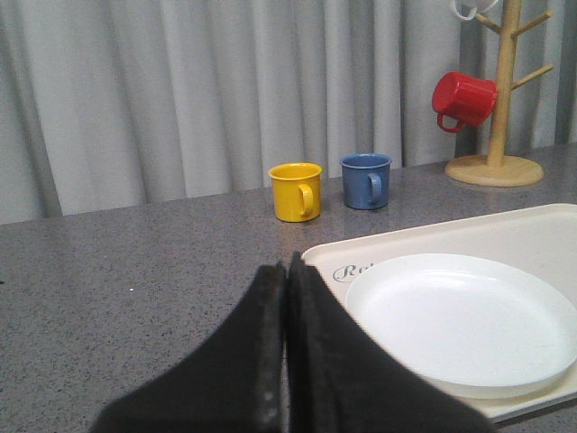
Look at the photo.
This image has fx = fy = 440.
Question: Does the surface at [370, 96] lie farther from the camera than the surface at [77, 252]? Reply YES or NO.
Answer: YES

Question: What depth would a depth sensor at the camera report for the surface at [25, 342], in inches?
Answer: 16.3 inches

Question: For this image, determine the depth of the surface at [203, 159]. [inches]
Answer: 29.7 inches

